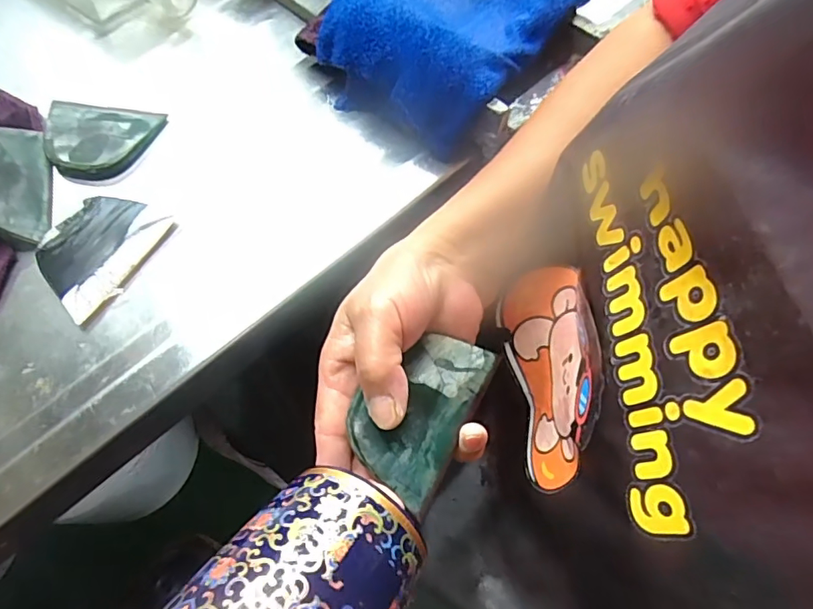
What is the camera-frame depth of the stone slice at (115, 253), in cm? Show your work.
Edges: (68, 314), (172, 216)
Physical size across the line of sight: about 8.7 cm
Size in the image = sqrt((172 - 68)^2 + (314 - 216)^2) = 143 px
Focal length: about 510 px
Depth = focal length * physical size / size in the image = 510 * 8.7 / 143 = 31.0 cm
